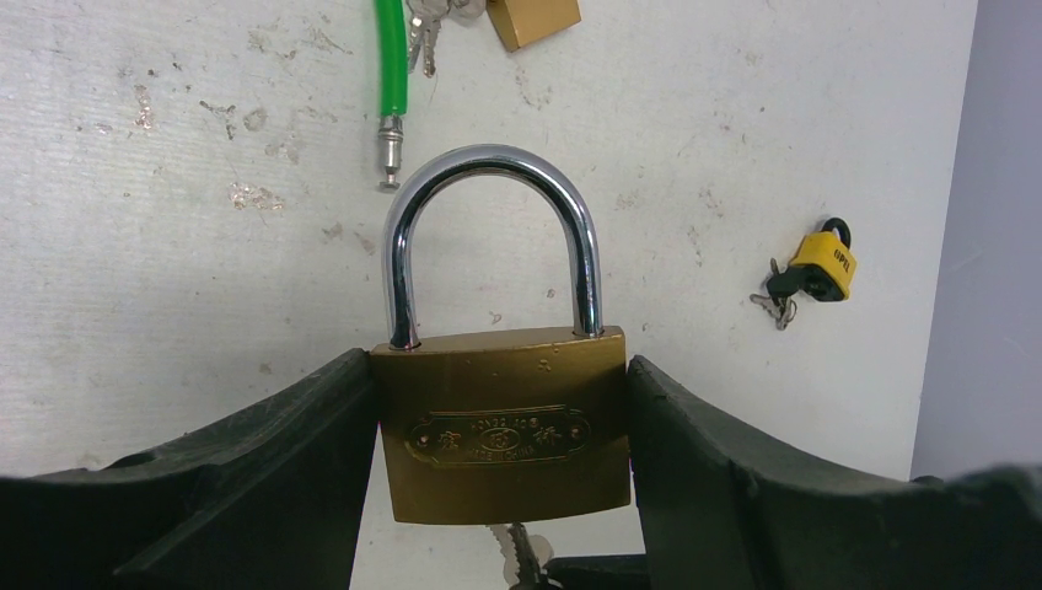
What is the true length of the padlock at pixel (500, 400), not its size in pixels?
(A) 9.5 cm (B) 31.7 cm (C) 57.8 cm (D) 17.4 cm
(A) 9.5 cm

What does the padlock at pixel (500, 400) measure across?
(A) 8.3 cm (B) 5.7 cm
(B) 5.7 cm

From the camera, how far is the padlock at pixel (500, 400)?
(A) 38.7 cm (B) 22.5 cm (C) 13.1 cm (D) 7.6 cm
(C) 13.1 cm

